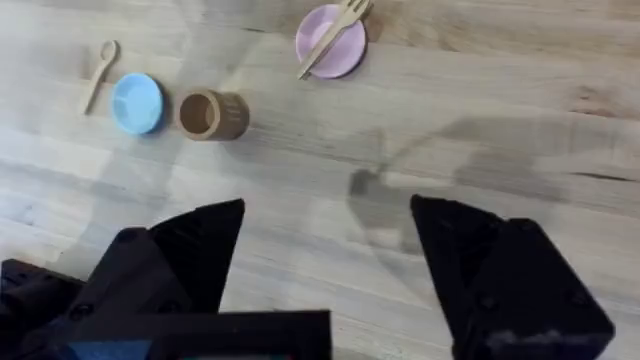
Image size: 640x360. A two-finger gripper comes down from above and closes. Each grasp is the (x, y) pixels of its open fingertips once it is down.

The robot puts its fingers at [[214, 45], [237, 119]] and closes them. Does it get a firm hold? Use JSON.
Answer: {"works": false, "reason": "finger_hits_object"}

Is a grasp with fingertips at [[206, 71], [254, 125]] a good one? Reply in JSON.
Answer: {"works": false, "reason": "slips"}

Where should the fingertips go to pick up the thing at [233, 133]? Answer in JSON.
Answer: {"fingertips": [[209, 149], [217, 83]]}

